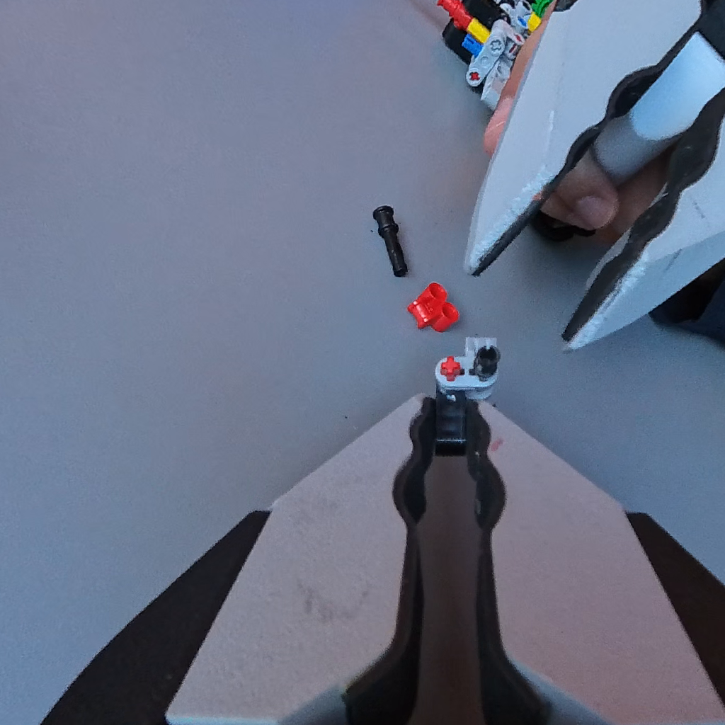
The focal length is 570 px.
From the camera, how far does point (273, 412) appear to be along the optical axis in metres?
0.161

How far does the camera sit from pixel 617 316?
0.130 m

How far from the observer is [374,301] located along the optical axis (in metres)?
0.197

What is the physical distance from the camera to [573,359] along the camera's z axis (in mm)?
235

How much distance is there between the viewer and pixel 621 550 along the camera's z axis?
7.9cm

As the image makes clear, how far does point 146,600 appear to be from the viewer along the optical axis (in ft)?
0.410

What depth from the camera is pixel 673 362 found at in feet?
0.898

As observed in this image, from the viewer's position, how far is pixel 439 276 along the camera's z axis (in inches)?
8.62

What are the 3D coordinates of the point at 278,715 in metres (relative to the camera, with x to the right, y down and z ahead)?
(-0.010, 0.040, 0.061)

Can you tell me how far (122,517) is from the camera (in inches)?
5.18

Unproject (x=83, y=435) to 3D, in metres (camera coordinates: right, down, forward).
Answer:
(-0.060, 0.018, 0.137)

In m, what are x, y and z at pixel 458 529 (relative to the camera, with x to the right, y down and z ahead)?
(0.030, 0.052, 0.169)
